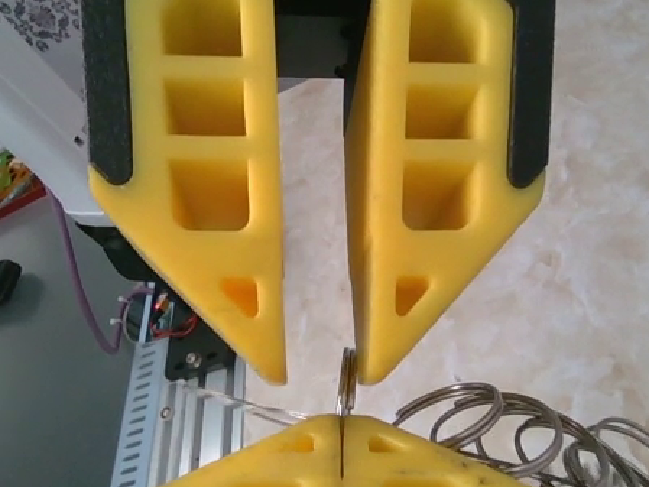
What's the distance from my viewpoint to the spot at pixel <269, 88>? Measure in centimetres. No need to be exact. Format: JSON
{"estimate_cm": 8}
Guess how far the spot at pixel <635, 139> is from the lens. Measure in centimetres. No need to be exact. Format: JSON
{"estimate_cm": 44}
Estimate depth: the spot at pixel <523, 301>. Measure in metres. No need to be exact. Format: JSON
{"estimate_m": 0.40}
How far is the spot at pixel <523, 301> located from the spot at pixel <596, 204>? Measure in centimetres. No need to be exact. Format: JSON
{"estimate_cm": 10}
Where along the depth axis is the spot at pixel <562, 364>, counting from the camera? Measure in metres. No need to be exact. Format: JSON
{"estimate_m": 0.36}
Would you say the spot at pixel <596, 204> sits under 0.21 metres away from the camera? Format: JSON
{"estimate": false}
